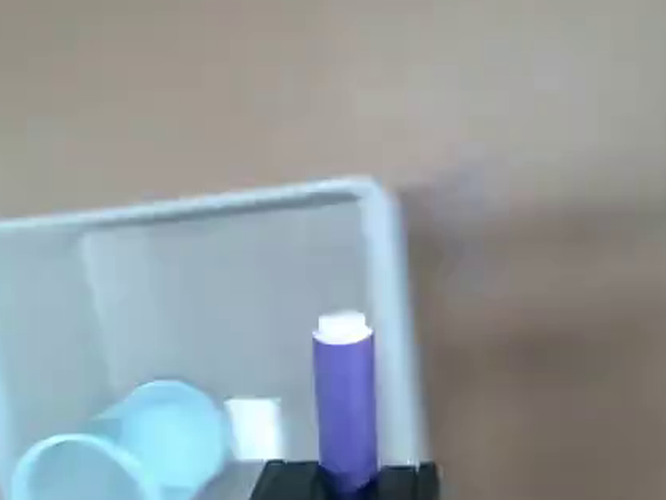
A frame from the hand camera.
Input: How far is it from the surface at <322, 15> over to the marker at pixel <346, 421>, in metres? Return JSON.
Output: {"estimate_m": 0.298}
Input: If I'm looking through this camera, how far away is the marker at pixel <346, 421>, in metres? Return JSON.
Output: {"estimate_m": 0.131}
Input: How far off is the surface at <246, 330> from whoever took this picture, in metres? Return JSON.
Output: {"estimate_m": 0.414}
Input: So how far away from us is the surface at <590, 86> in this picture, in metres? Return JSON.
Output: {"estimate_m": 0.341}
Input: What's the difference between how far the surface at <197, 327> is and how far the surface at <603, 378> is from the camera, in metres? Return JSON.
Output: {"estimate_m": 0.062}
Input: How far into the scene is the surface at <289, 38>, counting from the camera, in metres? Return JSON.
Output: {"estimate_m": 0.380}
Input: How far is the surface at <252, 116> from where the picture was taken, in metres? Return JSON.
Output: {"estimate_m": 0.392}
